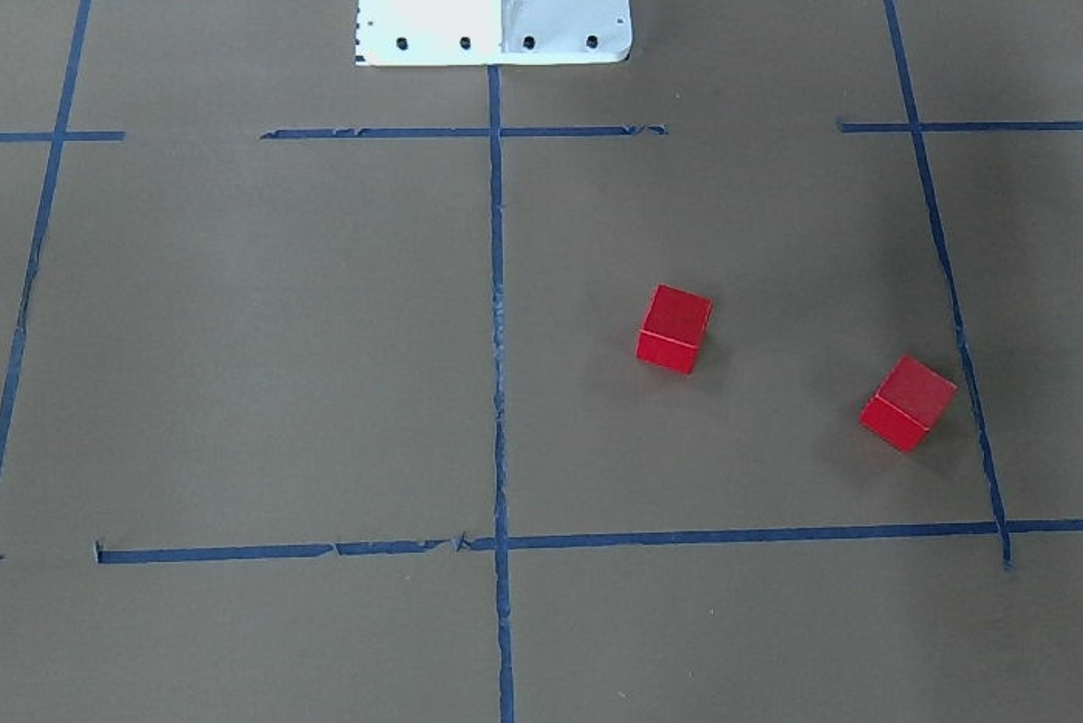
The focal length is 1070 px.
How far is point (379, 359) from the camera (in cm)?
89.5
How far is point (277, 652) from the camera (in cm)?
79.2
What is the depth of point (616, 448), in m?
0.878
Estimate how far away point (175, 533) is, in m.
0.826
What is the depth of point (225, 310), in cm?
91.5
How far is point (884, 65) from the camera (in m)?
1.055
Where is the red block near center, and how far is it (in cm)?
(673, 330), 86.2 cm
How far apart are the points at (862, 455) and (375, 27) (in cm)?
60.7
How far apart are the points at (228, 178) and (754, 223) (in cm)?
47.8
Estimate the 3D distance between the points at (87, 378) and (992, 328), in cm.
77.0
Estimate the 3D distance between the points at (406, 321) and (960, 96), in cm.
57.9
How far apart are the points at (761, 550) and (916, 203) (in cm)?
37.2
